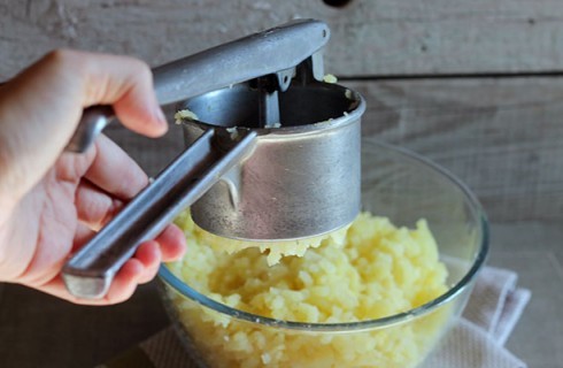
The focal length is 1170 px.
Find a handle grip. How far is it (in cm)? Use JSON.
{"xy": [223, 70], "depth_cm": 54.2}
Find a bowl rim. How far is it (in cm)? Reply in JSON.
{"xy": [368, 322], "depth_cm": 64.1}
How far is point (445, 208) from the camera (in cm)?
85.8
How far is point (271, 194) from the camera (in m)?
0.583
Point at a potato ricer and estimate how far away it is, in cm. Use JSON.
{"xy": [239, 151], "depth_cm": 54.7}
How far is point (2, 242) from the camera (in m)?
0.585
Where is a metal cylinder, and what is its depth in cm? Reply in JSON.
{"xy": [283, 163], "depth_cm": 57.6}
